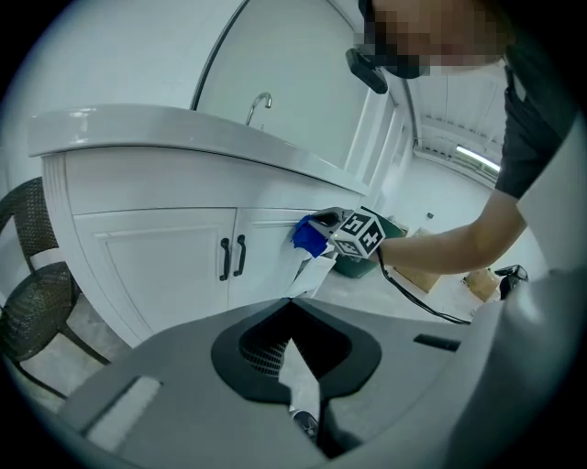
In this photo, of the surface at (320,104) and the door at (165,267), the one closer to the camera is the door at (165,267).
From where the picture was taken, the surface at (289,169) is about 29.0 cm away.
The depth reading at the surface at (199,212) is 21.8 cm.
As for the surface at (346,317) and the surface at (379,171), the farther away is the surface at (379,171).
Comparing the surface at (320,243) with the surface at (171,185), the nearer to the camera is the surface at (171,185).
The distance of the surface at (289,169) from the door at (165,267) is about 32.7 cm.
